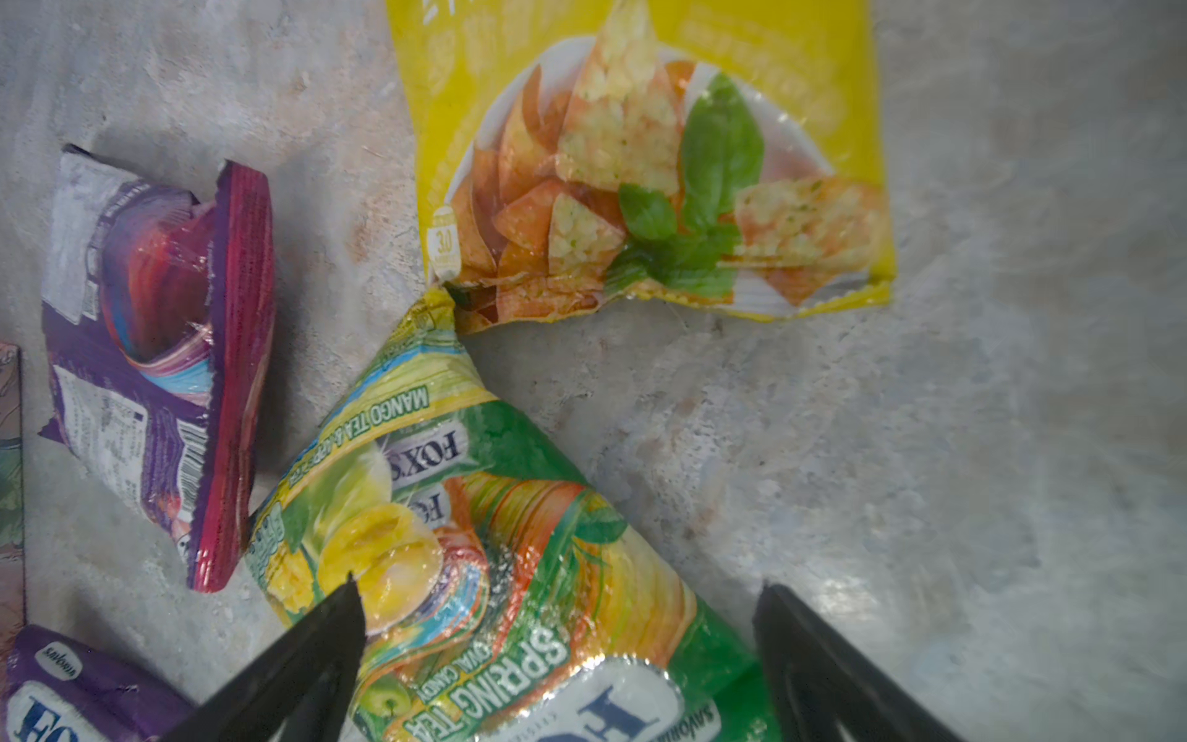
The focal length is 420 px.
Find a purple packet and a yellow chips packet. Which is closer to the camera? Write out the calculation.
Purple packet: at (153, 359), depth ≈ 13.6 cm
Yellow chips packet: at (648, 161), depth ≈ 8.5 cm
Compare the depths: 8.5 < 13.6
Answer: yellow chips packet
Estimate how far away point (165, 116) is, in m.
0.183
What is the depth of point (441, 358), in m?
0.116
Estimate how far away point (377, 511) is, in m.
0.120
